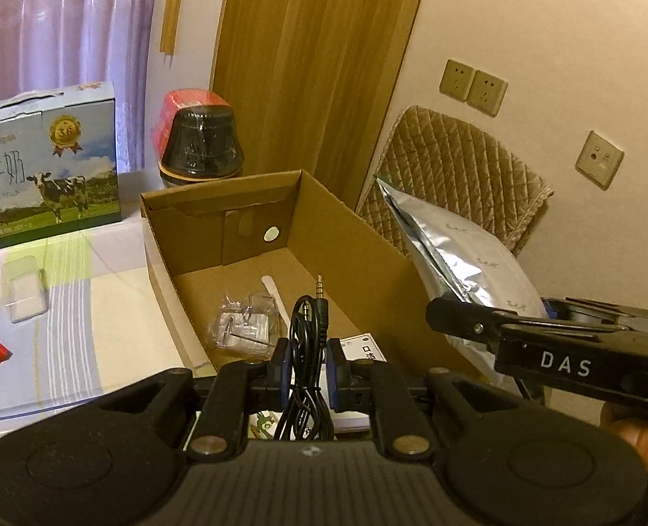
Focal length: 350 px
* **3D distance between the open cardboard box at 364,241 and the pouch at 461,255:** 199 millimetres
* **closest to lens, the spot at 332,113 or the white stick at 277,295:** The white stick at 277,295
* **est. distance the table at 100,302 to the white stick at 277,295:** 223 millimetres
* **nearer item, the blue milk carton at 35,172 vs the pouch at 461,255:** The pouch
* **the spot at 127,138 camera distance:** 1195 millimetres
